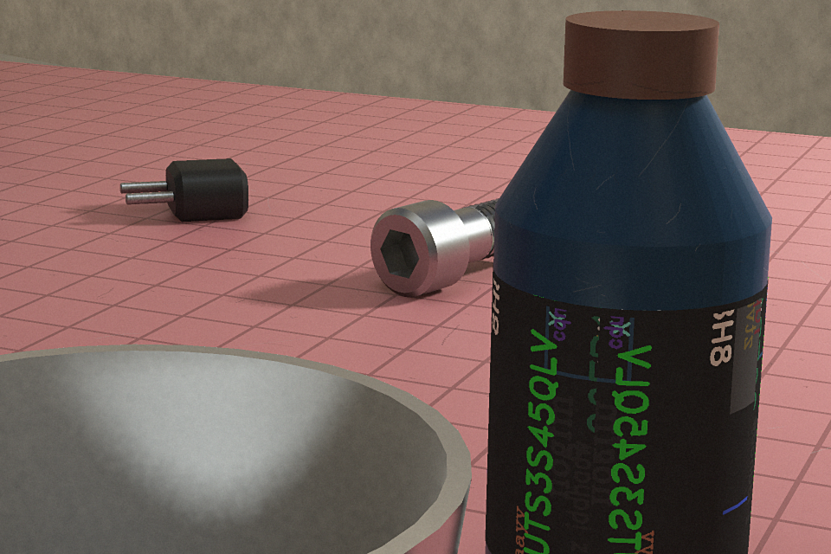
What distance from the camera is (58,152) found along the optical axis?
0.814 meters

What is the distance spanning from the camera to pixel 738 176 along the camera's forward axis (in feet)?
1.118

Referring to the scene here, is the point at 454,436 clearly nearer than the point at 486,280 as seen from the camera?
Yes

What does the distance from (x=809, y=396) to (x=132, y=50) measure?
421.0 centimetres

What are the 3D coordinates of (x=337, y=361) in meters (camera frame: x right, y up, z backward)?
(-0.024, -0.026, -0.531)

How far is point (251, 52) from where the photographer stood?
4276mm

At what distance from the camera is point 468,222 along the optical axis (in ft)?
1.991

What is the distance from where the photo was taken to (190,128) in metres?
0.874

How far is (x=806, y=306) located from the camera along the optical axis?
1.948 feet

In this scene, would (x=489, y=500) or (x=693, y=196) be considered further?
(x=489, y=500)

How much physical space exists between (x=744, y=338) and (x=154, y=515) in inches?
5.30

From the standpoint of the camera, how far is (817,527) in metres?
0.418

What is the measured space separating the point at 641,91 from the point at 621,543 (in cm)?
8.8

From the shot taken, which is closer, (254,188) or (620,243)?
(620,243)

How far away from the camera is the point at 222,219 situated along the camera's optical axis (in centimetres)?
69.5

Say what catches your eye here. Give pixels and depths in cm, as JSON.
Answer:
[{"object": "bottle", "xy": [628, 307], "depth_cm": 33.1}, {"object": "bolt", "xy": [430, 244], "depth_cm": 58.3}]

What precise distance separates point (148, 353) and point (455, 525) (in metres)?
0.070

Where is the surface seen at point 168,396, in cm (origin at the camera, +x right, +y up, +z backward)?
(-3.6, -1.7, -25.6)
